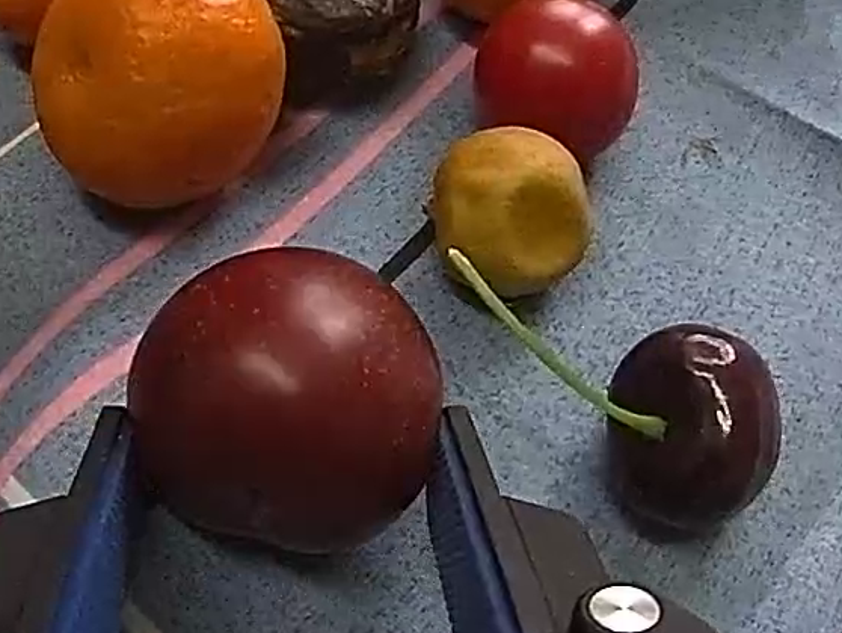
> Say the depth of the yellow fruit at pixel (512,201). [m] A rough figure will do. Answer in JSON.
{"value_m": 0.14}
> Say the depth of the dark brown round fruit at pixel (285,379). [m] A rough figure will do. Answer in JSON.
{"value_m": 0.11}
> Does the width of the yellow fruit at pixel (512,201) exceed 0.01 m? Answer in JSON.
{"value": true}
> I need the width of the dark brown round fruit at pixel (285,379). [m] A rough figure will do. Answer in JSON.
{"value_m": 0.04}
